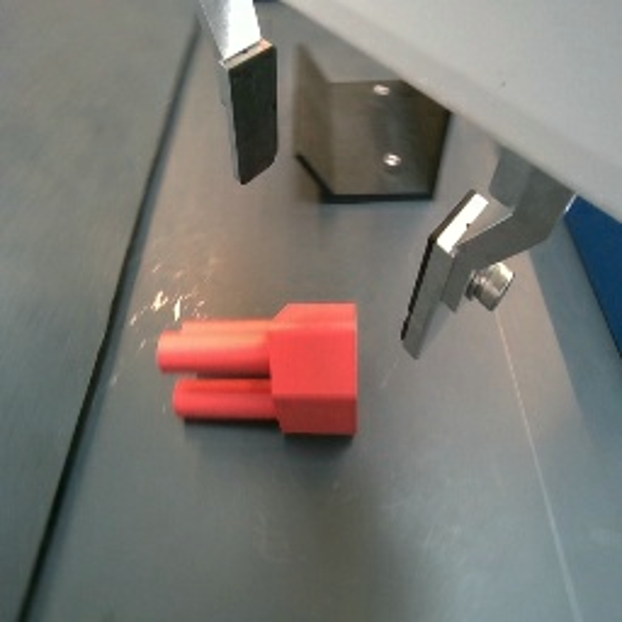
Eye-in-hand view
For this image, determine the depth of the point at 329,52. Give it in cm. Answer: Close to 39.6 cm.
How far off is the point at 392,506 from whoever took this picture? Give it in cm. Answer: Roughly 19.1 cm from the viewpoint.
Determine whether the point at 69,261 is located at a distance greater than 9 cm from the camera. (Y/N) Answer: Y
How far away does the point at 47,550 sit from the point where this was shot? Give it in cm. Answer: Somewhere near 18.9 cm.
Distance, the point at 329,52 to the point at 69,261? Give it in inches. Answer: Looks like 11.7 in.
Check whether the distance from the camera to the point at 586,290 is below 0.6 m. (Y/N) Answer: Y
